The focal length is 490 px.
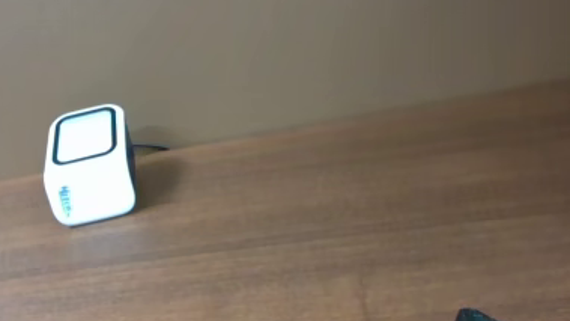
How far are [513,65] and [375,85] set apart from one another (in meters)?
0.166

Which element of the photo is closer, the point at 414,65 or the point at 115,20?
the point at 115,20

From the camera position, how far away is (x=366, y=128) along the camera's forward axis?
0.603 m

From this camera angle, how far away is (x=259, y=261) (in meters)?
0.407

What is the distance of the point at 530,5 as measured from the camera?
0.600 m

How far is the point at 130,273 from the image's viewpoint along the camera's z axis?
413mm

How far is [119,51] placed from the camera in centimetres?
56.9

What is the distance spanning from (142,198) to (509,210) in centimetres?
35.4

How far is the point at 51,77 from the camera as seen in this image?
574 mm

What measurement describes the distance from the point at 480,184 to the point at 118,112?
37.7 cm

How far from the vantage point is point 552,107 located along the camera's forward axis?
582mm

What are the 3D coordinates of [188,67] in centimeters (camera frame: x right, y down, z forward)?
(-11.9, -11.5, 58.8)

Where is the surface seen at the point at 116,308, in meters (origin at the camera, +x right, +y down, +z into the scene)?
(-0.134, 0.118, 0.375)

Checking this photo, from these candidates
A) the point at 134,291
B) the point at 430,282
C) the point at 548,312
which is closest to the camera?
the point at 548,312

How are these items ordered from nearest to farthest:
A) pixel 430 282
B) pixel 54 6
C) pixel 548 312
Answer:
pixel 548 312, pixel 430 282, pixel 54 6

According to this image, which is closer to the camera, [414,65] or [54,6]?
[54,6]

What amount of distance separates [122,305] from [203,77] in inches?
12.20

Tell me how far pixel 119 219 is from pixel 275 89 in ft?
0.820

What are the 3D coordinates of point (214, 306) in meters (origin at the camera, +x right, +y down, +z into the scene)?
(-0.054, 0.110, 0.365)

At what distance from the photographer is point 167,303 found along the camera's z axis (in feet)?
1.228

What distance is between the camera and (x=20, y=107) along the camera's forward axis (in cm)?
58.6

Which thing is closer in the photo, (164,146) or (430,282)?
(430,282)

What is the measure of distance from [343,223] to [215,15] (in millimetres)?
289
